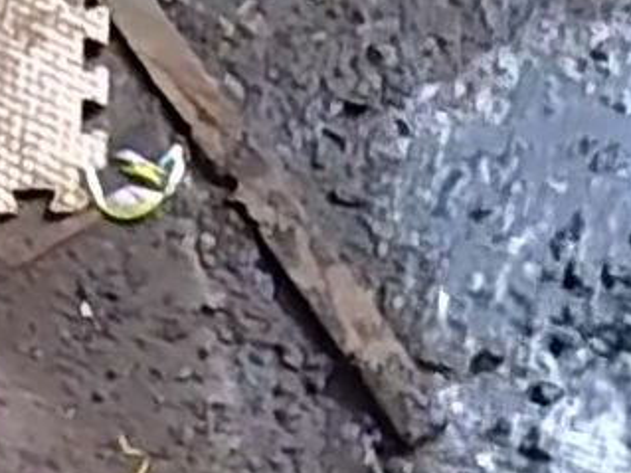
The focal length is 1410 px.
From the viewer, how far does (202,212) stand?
3.523 feet

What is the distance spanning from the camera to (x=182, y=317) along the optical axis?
103.1cm

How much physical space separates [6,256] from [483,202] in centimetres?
36.1

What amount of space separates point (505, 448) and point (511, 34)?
1.188 ft

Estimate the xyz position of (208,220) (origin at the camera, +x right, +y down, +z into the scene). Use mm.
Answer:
(-81, -12, 1069)

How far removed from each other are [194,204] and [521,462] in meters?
0.313

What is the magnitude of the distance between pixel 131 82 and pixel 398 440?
1.214ft

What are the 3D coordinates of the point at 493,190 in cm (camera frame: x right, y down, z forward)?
(13.6, -3.4, 108.6)

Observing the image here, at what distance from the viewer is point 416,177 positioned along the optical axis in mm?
1094

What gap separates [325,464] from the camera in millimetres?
976

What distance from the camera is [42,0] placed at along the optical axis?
116.5 centimetres

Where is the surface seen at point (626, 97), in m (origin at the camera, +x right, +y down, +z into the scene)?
(0.244, -0.108, 1.124)

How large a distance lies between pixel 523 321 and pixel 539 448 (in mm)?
98

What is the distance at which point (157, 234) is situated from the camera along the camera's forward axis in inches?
41.86

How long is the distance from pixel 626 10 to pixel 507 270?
0.267 metres

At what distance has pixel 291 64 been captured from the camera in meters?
1.155

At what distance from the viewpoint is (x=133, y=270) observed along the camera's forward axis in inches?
41.27

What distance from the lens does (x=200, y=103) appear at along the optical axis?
1.121 metres
